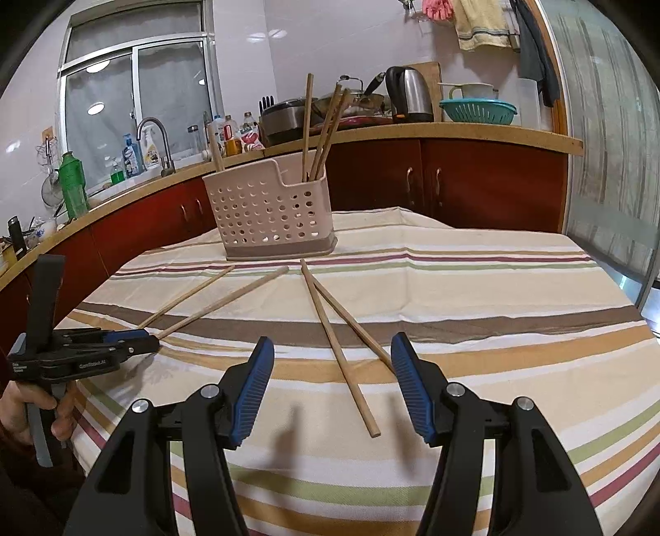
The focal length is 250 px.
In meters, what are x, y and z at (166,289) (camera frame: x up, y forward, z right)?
(-0.017, 0.347, -0.267)

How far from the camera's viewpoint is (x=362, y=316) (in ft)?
0.751

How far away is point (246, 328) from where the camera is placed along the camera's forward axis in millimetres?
239

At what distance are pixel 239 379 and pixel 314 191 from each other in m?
0.274

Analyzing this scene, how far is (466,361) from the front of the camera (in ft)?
0.531

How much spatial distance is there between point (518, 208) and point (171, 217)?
1.067 m

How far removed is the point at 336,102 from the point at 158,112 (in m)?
1.648

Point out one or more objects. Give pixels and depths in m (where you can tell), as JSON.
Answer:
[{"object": "kettle", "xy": [408, 95], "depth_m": 0.620}, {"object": "teal colander", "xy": [478, 111], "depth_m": 0.589}, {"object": "faucet", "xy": [165, 145]}, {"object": "pink perforated utensil holder", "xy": [272, 215], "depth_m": 0.336}]

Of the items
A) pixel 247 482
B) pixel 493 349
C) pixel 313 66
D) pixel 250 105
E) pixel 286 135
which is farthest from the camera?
pixel 250 105

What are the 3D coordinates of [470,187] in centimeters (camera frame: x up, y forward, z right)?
(22.1, 51.9, 33.8)

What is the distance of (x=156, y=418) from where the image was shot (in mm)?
62

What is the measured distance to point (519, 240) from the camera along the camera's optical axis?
31.2cm

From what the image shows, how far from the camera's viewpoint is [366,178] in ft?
2.337

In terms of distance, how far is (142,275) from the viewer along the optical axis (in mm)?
421

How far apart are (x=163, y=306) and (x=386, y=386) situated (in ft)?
1.029

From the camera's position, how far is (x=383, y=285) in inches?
10.49

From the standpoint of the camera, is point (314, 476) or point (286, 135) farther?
point (286, 135)

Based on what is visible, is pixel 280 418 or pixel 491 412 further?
pixel 280 418
